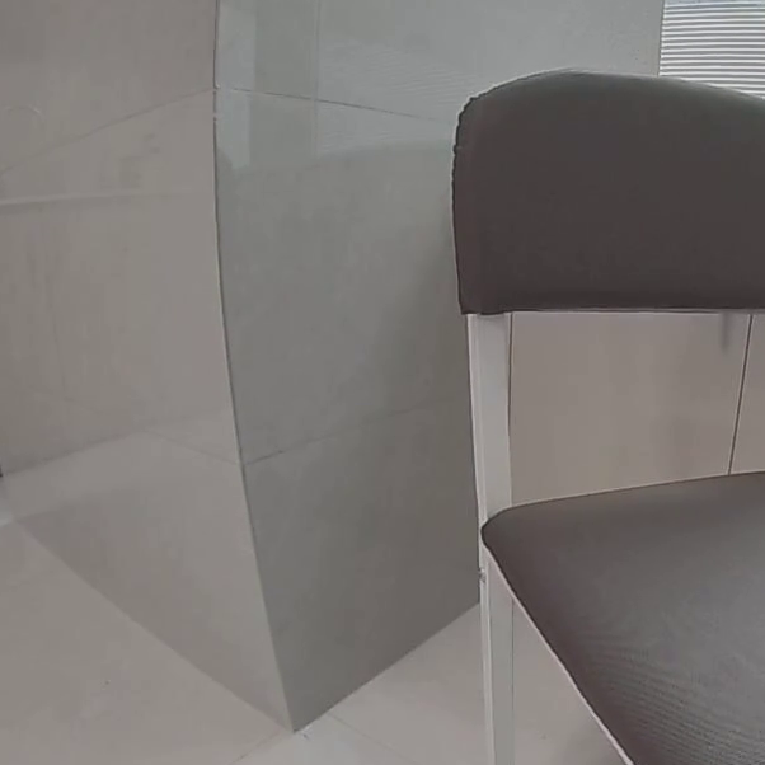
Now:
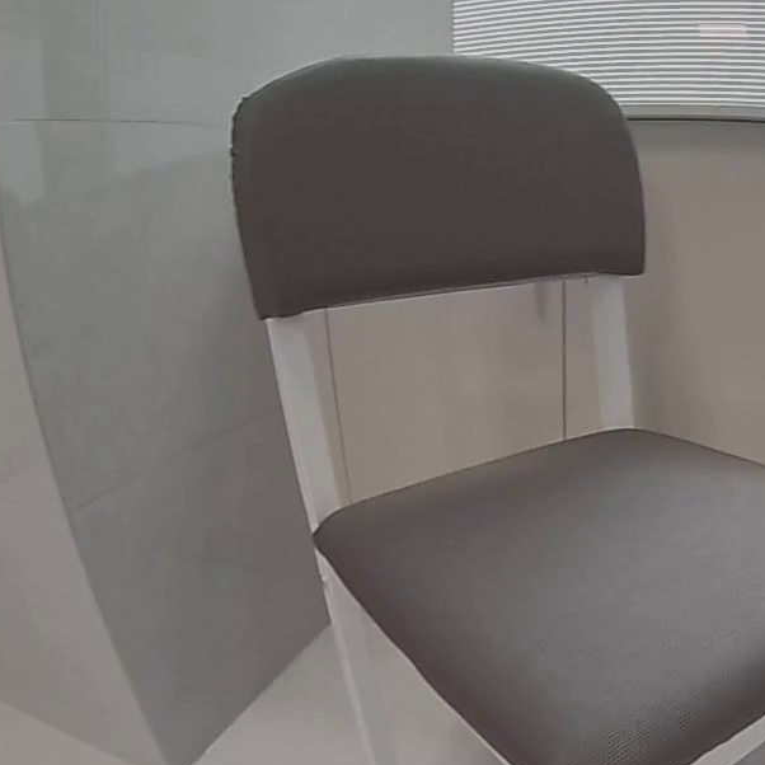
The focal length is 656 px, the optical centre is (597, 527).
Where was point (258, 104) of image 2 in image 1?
[485, 105]
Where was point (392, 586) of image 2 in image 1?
[557, 593]
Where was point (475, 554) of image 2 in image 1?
[643, 576]
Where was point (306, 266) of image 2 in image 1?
[517, 268]
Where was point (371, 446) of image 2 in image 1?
[543, 450]
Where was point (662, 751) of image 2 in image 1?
out of view
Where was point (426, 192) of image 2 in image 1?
[639, 211]
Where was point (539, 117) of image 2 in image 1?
[755, 150]
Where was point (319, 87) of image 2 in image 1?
[547, 96]
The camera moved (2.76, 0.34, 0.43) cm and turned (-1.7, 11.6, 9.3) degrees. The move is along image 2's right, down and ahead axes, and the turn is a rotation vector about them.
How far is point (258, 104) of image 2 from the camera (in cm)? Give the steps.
Same point in image 1: (485, 105)
Lens distortion: too large to triangulate
Depth ≈ 39.1 cm
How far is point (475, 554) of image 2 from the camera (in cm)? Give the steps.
Same point in image 1: (643, 576)
Lens distortion: small
Without the rotation = (643, 576) rotated by (1.7, -11.6, -9.3) degrees = (516, 559)
Parallax in x = 516 − 475 = 41 px
Pixels from centre = 516 − 597 = -81 px
Depth = (focal length × move right − pixels from centre × move ahead) / parallax = (656 × 2.76 − (-81) × 0.43) / 41 = (1810.56 − (-34.83)) / 41 = 1845.39 / 41 = 45.0 cm
